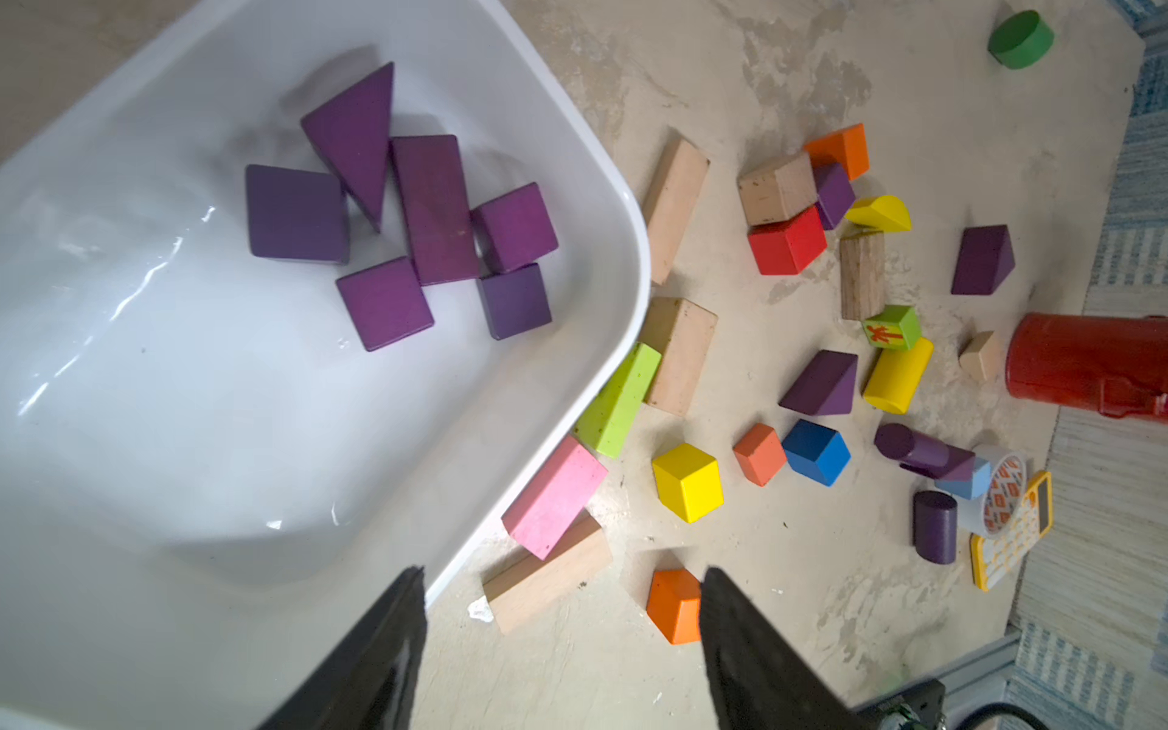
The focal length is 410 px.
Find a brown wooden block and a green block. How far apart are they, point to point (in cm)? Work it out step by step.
Brown wooden block: pixel (679, 325), depth ≈ 22.6 cm
Green block: pixel (606, 421), depth ≈ 21.7 cm
Difference across the image ≈ 6.4 cm
Depth difference = 22.6 - 21.7 = 0.9 cm
Straight-line distance = √(difference across the image² + depth difference²) = √(6.4² + 0.9²) = 6.5 cm
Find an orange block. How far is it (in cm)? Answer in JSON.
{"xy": [675, 594], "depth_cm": 26.2}
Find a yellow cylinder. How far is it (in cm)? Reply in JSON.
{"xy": [898, 371], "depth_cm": 32.4}
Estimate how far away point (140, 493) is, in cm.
16.5
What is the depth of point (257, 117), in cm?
14.8
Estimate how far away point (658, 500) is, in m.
0.27
